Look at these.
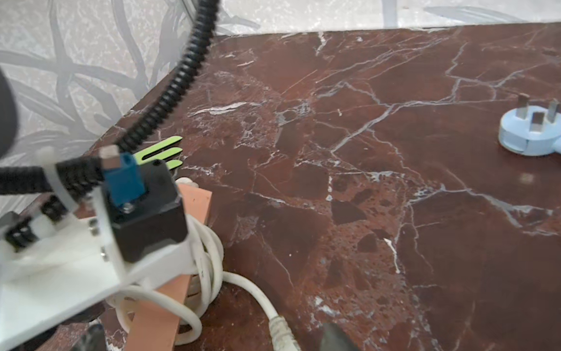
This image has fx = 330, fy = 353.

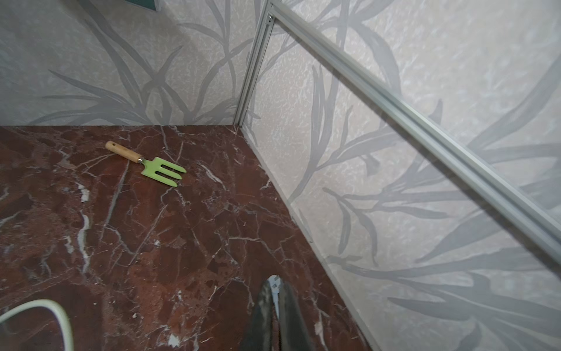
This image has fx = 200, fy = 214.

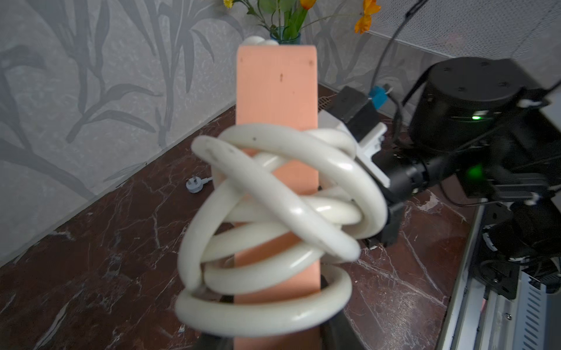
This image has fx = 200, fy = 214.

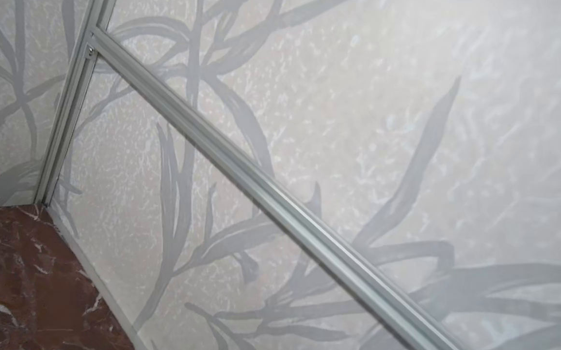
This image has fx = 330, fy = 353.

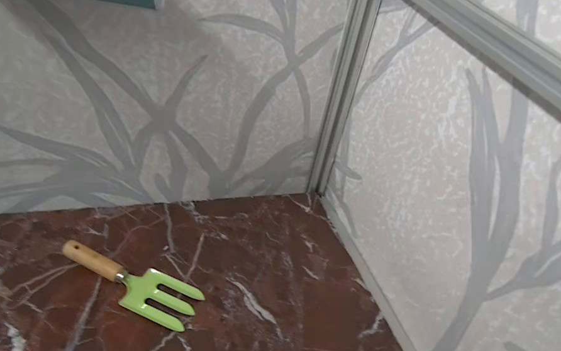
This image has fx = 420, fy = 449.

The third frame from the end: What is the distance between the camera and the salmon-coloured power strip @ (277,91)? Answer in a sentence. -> The photo places the salmon-coloured power strip @ (277,91) at a depth of 0.071 m.
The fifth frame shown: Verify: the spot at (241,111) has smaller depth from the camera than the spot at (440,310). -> No
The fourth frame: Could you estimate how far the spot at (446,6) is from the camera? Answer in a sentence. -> The spot at (446,6) sits 0.409 m from the camera.
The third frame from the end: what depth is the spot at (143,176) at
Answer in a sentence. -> The camera is separated from the spot at (143,176) by 0.512 m.
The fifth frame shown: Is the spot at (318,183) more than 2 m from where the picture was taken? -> No
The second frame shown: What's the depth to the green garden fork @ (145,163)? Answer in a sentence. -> The camera sees the green garden fork @ (145,163) at a depth of 0.521 m.
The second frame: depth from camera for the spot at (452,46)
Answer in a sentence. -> The spot at (452,46) has a depth from the camera of 0.314 m.
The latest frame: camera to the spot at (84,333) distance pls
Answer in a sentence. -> Looking through the camera, the spot at (84,333) is about 0.521 m away.
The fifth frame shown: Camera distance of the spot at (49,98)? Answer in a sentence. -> Along the camera's viewing axis, the spot at (49,98) is 0.628 m out.
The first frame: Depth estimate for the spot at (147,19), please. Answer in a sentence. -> From where the picture was taken, the spot at (147,19) is about 0.601 m away.
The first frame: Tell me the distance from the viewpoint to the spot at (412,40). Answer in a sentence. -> The scene depth at the spot at (412,40) is 0.430 m.
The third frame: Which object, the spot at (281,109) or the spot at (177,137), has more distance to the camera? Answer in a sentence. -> Ranking the spot at (281,109) and the spot at (177,137) by depth, the farther comes out as the spot at (177,137).
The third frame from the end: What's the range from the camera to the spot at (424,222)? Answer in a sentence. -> The spot at (424,222) sits 0.443 m from the camera.
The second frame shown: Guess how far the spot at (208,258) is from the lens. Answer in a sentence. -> The camera sees the spot at (208,258) at a depth of 0.440 m.
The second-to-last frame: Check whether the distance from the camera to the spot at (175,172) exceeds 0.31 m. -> Yes
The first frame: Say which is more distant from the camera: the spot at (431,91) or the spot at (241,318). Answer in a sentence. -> Of the spot at (431,91) and the spot at (241,318), the more remote from the camera is the spot at (431,91).
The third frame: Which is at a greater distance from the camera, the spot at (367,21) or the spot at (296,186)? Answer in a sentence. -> When the spot at (367,21) and the spot at (296,186) are compared by camera distance, the farther is the spot at (367,21).
